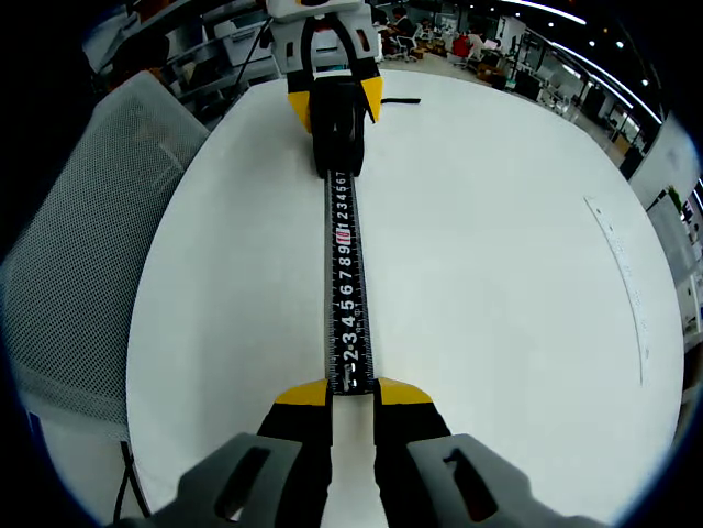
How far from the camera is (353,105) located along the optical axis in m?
0.15

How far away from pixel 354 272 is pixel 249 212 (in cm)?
11.1

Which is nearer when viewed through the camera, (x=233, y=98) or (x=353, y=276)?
(x=353, y=276)

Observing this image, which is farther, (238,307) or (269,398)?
(238,307)

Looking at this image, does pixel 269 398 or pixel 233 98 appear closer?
pixel 269 398

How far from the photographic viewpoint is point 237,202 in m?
0.19

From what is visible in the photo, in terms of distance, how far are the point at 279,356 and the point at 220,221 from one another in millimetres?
133

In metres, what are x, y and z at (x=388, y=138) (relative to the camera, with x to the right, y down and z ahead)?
(0.039, -0.153, 0.233)

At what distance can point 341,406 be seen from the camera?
118mm

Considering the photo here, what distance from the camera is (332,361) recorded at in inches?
4.77

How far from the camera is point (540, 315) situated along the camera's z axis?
13.7 centimetres

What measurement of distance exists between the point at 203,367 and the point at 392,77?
0.57 meters

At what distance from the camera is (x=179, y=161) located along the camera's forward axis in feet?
0.78

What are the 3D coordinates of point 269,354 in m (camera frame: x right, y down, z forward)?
(-0.053, 0.052, 0.132)

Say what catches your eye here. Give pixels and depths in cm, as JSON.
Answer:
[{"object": "blade", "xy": [346, 275], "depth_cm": 14.7}]

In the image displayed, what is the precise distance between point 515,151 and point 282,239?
329 mm

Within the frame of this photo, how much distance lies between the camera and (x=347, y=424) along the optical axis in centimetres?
11.3

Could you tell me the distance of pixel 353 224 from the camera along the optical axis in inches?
6.55
